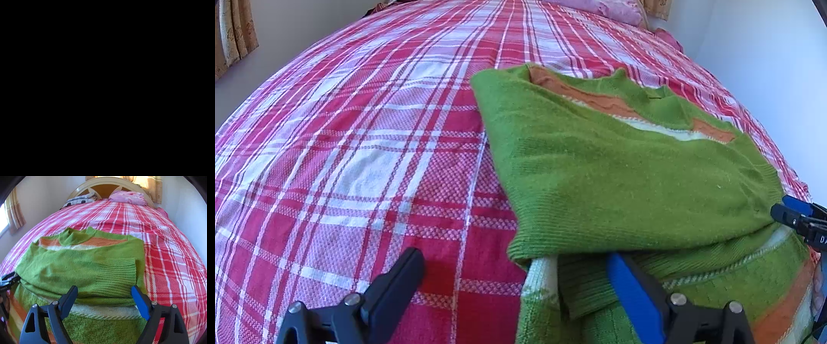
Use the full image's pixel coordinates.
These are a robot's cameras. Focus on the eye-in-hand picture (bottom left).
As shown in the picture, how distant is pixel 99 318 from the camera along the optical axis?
3.64 inches

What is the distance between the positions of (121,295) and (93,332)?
67 millimetres

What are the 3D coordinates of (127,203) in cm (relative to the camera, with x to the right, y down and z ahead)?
(31.6, -84.9, 80.8)

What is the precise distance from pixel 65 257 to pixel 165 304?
230 mm

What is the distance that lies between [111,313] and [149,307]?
0.184ft

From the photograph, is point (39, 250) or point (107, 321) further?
point (39, 250)

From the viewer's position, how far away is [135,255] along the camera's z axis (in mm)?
155

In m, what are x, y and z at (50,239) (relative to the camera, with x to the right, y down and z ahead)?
(-0.219, -0.106, 0.257)

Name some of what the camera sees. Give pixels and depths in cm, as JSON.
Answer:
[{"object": "folded ribbed cuff", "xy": [116, 274], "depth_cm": 12.5}, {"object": "sweater", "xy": [72, 264], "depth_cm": 15.3}]

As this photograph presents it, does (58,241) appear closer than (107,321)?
No

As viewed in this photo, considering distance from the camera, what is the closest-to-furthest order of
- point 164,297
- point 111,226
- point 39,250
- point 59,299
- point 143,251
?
point 59,299 → point 164,297 → point 143,251 → point 39,250 → point 111,226

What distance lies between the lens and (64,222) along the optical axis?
0.40 m

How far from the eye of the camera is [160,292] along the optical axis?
120 millimetres

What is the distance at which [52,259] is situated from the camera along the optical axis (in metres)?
0.17

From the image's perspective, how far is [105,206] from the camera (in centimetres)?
58.6

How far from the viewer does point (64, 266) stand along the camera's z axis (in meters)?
0.15

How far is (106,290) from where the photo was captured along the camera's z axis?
0.356 ft

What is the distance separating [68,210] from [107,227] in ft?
2.54
